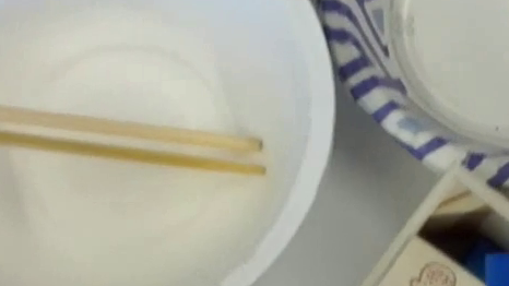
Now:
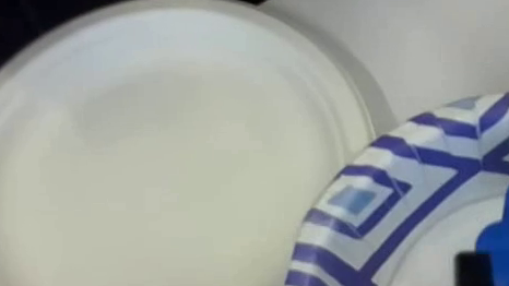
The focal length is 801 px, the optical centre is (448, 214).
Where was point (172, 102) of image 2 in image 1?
out of view
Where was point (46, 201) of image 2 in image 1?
out of view
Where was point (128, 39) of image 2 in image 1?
out of view
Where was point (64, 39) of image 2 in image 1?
out of view
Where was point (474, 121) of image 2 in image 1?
out of view
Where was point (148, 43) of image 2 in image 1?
out of view
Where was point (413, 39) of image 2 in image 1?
out of view
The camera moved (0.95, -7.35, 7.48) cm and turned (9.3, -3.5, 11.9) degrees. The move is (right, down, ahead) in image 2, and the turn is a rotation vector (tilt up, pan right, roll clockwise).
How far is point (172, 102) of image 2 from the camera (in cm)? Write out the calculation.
Same point in image 1: out of view, so can't triangulate
Depth ≈ 29.9 cm
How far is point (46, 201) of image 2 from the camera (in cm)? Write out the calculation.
Same point in image 1: out of view, so can't triangulate
Depth ≈ 28.3 cm
